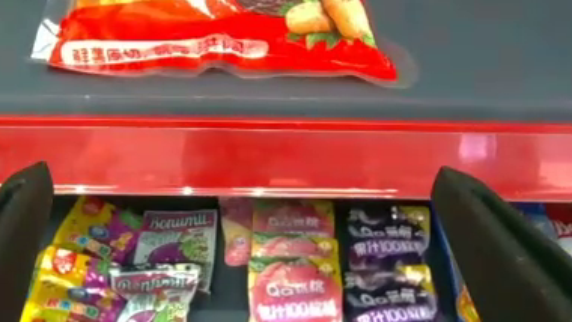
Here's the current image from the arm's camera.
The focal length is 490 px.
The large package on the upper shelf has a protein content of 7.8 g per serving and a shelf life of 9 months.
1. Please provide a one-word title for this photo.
Snacks
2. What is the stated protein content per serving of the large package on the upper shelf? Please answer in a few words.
7.8 g per serving
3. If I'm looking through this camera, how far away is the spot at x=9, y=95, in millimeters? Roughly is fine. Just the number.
229
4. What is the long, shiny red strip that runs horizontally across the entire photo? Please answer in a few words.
The front edge of a shelf
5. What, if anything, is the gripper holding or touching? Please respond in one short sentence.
The gripper does not appear to be holding anything.
